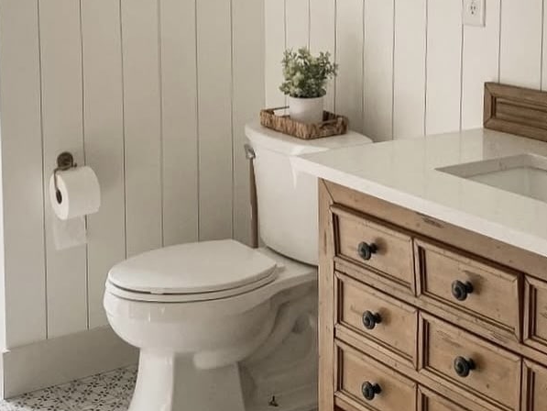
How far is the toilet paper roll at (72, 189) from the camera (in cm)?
300.4
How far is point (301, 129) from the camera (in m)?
2.945
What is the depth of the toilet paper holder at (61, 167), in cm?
307.6
